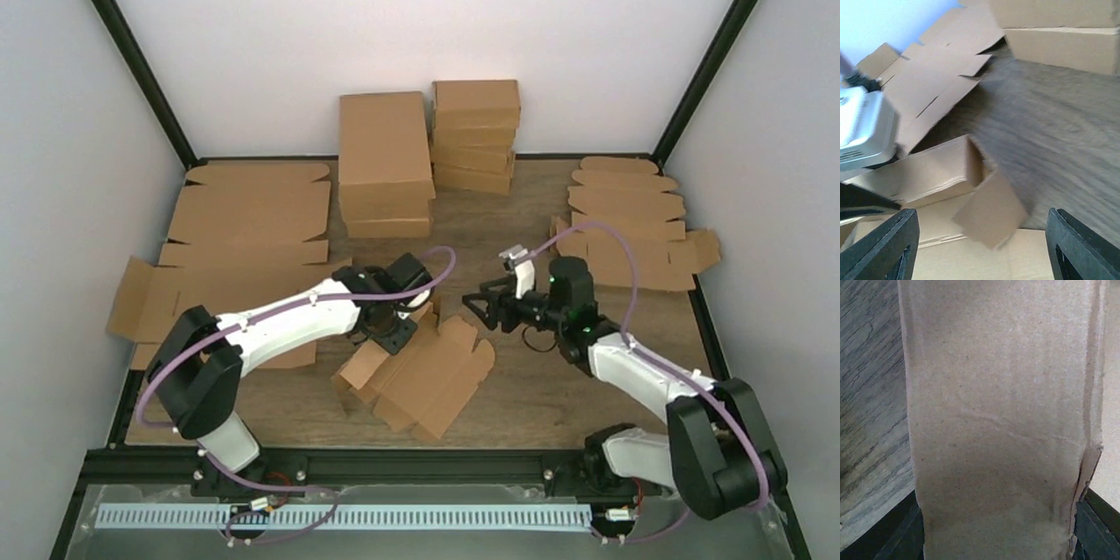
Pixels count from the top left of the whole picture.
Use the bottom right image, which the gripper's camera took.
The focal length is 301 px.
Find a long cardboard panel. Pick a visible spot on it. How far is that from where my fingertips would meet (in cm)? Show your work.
Where the fingertips would meet: pixel (1002, 501), depth ≈ 9.5 cm
Long cardboard panel: pixel (998, 396), depth ≈ 7.1 cm
Ahead = object depth − fingertip depth = 7.1 − 9.5 = -2.4 cm
Right of the fingertips ≈ -0.1 cm
Down from the fingertips ≈ -3.4 cm
Straight-line distance = √(ahead² + right² + down²) = √((-2.4)² + (-0.1)² + (-3.4)²) = 4.2 cm
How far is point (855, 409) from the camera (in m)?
0.171
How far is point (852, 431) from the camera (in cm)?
17.3
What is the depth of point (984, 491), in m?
0.076
